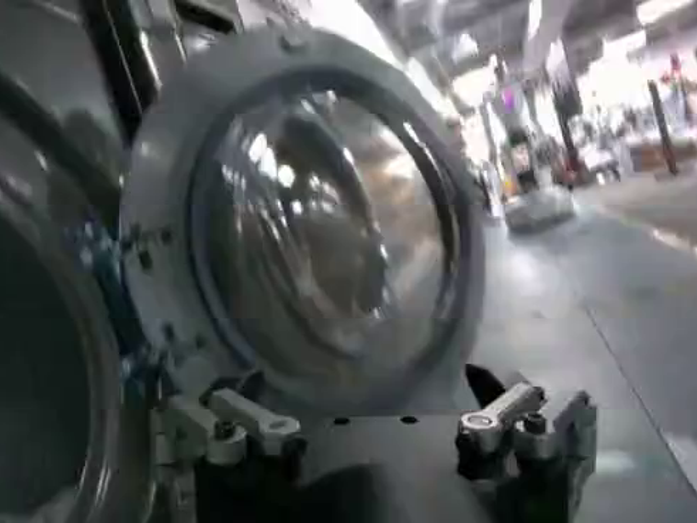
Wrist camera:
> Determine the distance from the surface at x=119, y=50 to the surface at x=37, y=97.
about 19.1 centimeters
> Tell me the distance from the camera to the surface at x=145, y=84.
about 59.1 centimeters
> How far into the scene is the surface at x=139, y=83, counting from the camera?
about 59.2 centimeters
